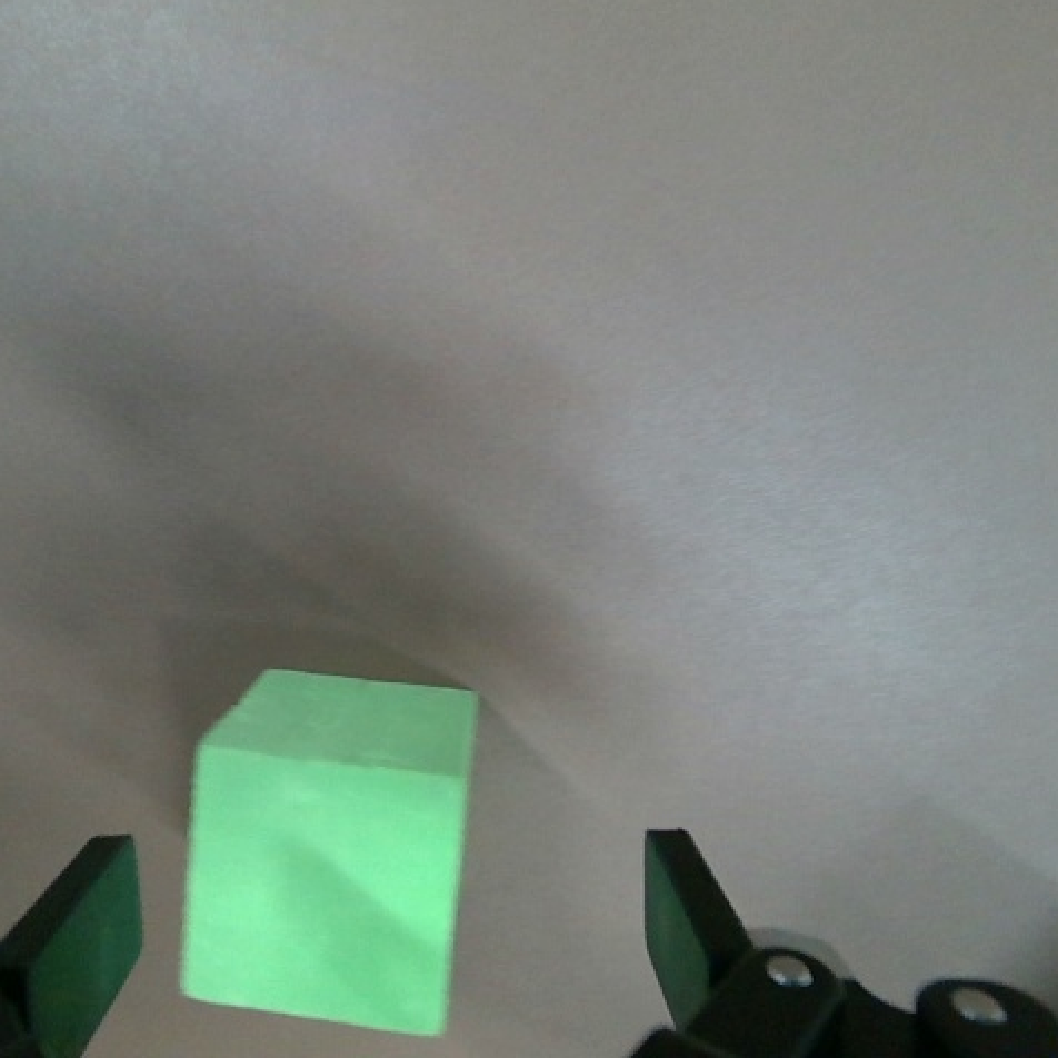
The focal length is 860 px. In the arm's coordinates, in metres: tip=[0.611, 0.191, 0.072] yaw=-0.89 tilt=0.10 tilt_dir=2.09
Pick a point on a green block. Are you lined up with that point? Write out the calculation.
Green block: at (334, 779)
Going straight down, the gripper lands at: (405, 803)
Gap right in the picture ~ -0.015 m
Gap up in the picture ~ 0.005 m
Picture right, in the arm's axes = (cos(yaw), sin(yaw)) = (cos(-0.89), sin(-0.89)) = (0.629, -0.777)
Picture up, in the arm's axes = (-sin(yaw), cos(yaw)) = (0.777, 0.629)
Move = gap right * picture right + gap up * picture up = -0.015 * (0.629, -0.777) + 0.005 * (0.777, 0.629) = (-0.006, 0.015) m
Goal = tip + move = (0.611, 0.191) + (-0.006, 0.015) = (0.605, 0.206) m
Length of the move = sqrt((-0.006)**2 + 0.015**2) = 0.016 m
Lined up (within 0.02 m)? 0.016 < 0.02, so yes
